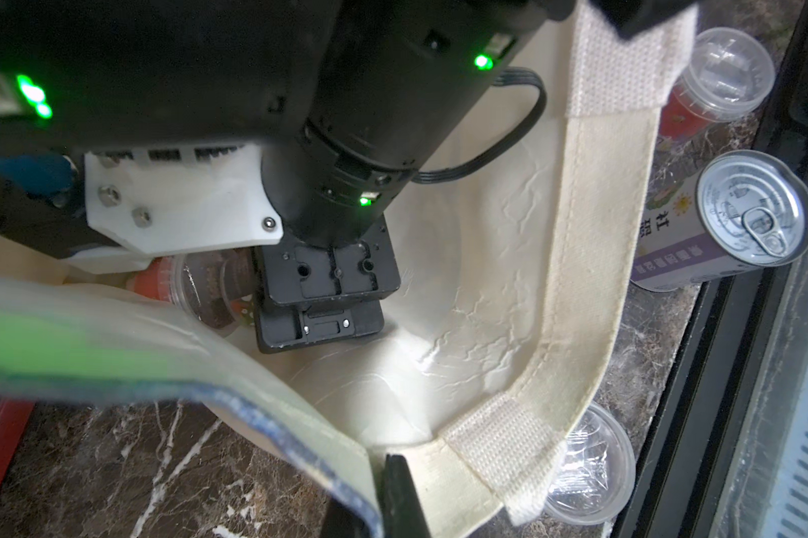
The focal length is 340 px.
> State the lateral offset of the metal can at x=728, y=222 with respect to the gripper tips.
right by 0.230 m
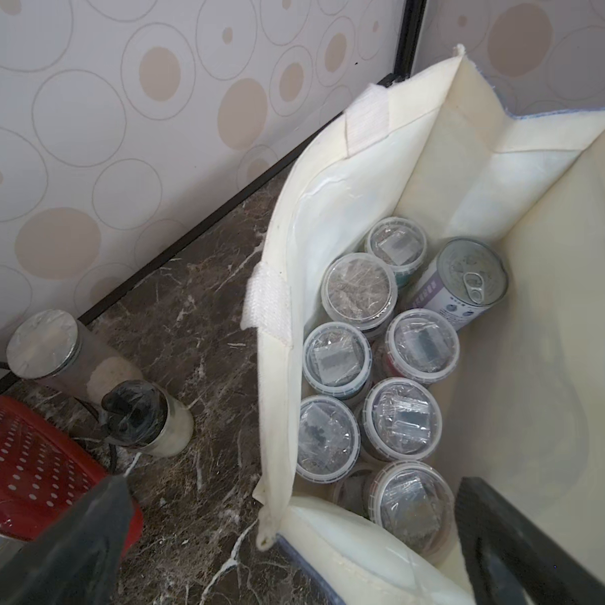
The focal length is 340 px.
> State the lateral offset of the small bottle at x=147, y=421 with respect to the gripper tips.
left by 0.145 m
